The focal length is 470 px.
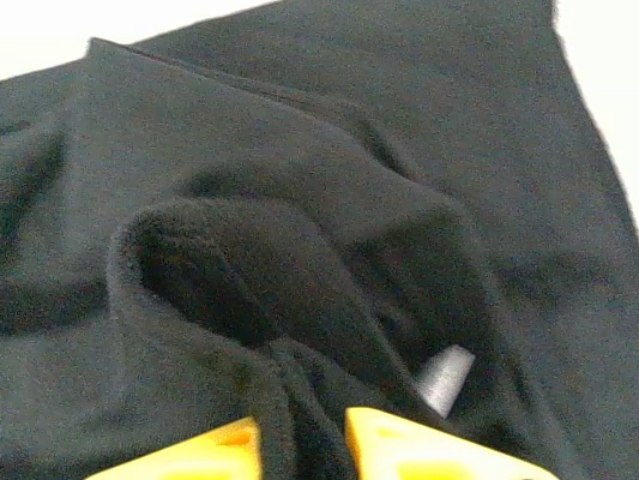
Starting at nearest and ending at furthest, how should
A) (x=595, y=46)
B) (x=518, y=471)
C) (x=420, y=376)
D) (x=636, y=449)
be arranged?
(x=518, y=471) < (x=420, y=376) < (x=636, y=449) < (x=595, y=46)

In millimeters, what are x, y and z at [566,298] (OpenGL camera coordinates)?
(91, -22, -173)

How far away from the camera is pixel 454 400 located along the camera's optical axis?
144mm

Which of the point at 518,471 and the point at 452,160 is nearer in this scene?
the point at 518,471

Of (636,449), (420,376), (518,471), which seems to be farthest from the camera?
(636,449)

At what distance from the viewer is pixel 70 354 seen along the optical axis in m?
0.153

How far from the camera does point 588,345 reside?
17.2 cm

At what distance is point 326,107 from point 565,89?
9.3cm

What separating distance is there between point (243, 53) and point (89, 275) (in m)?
0.105

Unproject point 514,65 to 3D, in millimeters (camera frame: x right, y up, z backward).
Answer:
(76, 68, -186)

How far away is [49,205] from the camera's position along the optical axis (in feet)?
0.538

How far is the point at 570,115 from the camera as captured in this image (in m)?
0.183

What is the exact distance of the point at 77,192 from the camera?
0.496ft

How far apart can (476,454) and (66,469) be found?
0.424 ft

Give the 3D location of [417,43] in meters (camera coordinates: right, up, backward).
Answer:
(0.039, 0.078, -0.188)

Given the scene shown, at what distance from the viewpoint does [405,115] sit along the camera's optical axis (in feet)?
0.606

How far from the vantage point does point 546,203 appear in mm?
178

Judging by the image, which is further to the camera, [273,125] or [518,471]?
[273,125]

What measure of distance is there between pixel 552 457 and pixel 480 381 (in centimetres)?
3.5

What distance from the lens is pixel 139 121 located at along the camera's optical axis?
0.153m

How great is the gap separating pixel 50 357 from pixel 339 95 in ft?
0.463

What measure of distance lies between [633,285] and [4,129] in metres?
0.245
